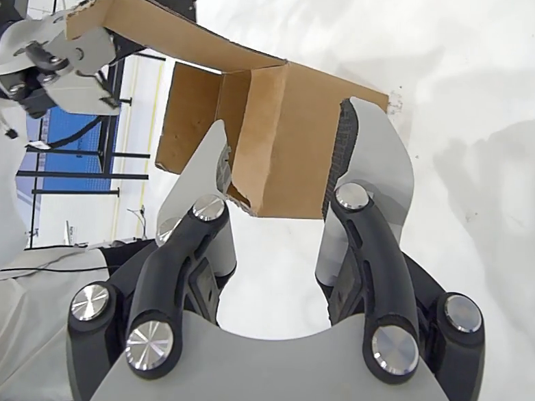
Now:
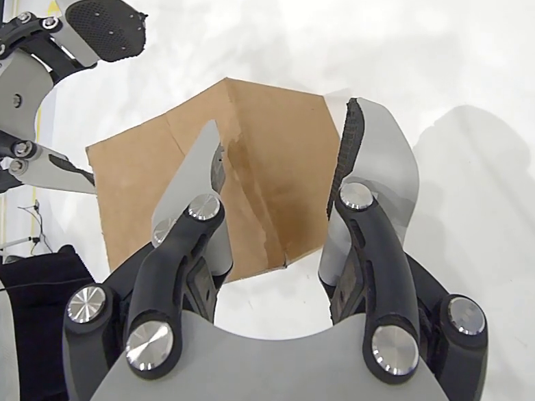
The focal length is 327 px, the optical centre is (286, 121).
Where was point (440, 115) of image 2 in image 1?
[445, 28]
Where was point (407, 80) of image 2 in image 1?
[418, 6]
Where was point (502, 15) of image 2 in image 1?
out of view
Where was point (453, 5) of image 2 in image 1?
out of view
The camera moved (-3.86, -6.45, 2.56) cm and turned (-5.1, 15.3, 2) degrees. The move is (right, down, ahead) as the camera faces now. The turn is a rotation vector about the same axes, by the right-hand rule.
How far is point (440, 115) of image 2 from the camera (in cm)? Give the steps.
Same point in image 1: (445, 28)
Lens distortion: too large to triangulate
Depth ≈ 15.5 cm
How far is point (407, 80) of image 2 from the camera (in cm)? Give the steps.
Same point in image 1: (418, 6)
Lens distortion: too large to triangulate
Depth ≈ 16.6 cm
